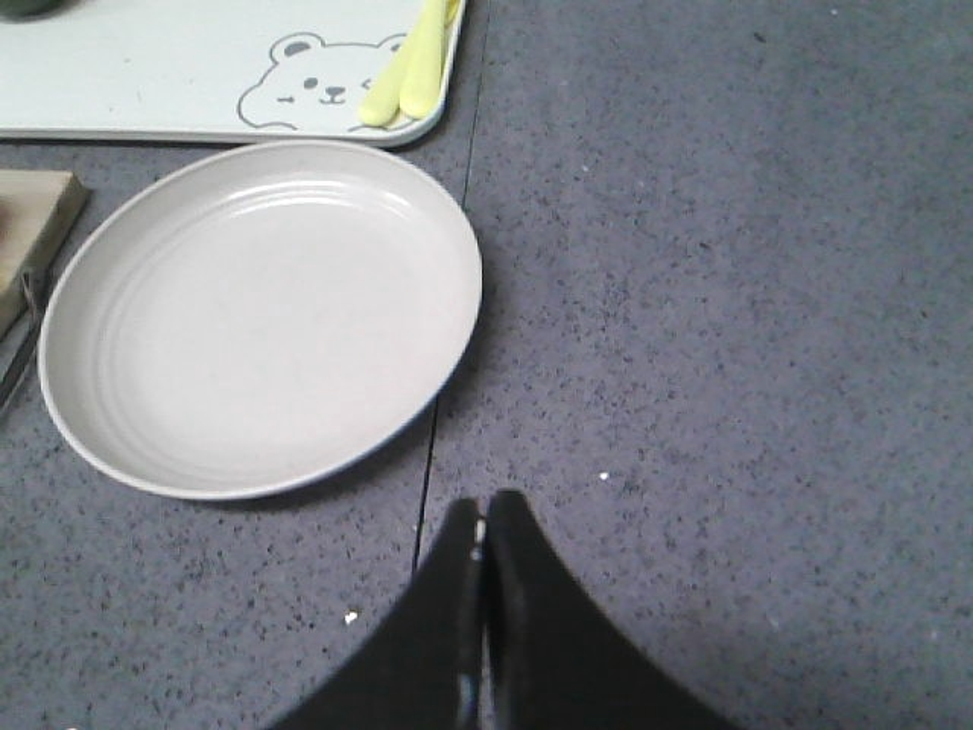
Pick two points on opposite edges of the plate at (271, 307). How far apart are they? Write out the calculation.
Actual size ≈ 19.3 cm
Edges: (55, 422), (464, 217)
Size in pixels = √((464 − 55)² + (422 − 217)²) = 457 px
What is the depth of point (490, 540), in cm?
9.7
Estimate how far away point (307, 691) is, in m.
0.265
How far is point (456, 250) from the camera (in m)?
0.351
